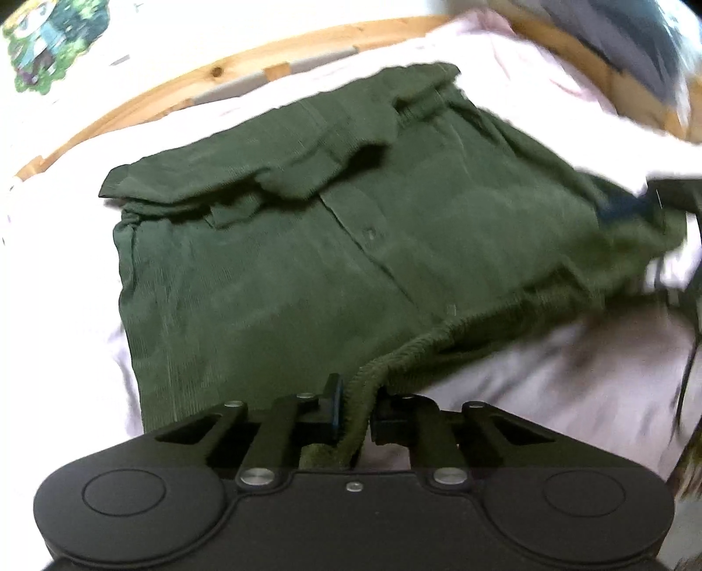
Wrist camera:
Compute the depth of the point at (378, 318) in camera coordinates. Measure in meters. 0.251 meters.
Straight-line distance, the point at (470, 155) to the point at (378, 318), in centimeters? 24.2 centimeters.
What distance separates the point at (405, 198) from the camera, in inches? 12.9 inches.
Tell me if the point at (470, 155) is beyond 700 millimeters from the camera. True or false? False.
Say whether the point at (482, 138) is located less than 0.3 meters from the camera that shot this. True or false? False.
